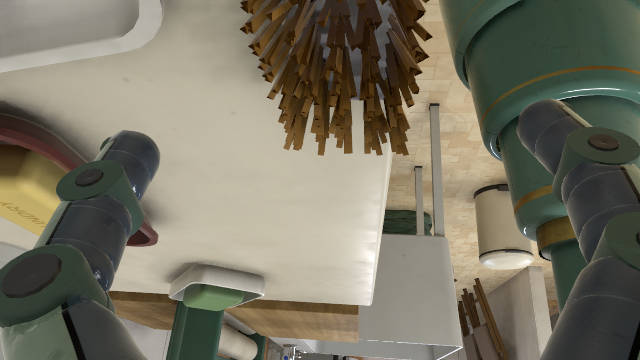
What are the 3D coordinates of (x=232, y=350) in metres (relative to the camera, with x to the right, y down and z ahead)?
(-0.195, 0.380, 0.994)

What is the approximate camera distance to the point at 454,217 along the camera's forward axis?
2659 mm

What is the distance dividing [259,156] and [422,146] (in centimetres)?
177.6

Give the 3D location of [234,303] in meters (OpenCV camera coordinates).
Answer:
(-0.096, 0.139, 0.502)

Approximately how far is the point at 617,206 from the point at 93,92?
0.212 meters

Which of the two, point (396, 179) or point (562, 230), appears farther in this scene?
point (396, 179)

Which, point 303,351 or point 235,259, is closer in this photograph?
point 235,259

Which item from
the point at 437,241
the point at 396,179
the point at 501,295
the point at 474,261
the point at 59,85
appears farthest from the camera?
the point at 501,295

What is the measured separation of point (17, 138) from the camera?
0.698 feet

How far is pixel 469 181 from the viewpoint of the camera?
222.4 cm

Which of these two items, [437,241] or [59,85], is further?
[437,241]

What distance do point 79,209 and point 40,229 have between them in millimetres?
275

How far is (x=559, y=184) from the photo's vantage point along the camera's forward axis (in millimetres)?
77

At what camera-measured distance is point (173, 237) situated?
402mm

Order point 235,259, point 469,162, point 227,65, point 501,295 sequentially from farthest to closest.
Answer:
point 501,295, point 469,162, point 235,259, point 227,65

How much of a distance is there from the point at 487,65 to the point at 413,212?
198.8 centimetres

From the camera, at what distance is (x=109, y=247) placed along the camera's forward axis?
0.070 meters

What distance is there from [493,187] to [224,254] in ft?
6.658

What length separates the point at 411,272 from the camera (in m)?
1.396

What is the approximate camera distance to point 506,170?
0.651 metres

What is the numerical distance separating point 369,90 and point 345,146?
40mm

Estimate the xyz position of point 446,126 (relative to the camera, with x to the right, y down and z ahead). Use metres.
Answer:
(0.512, -0.216, 1.801)

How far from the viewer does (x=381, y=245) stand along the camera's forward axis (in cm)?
144.7
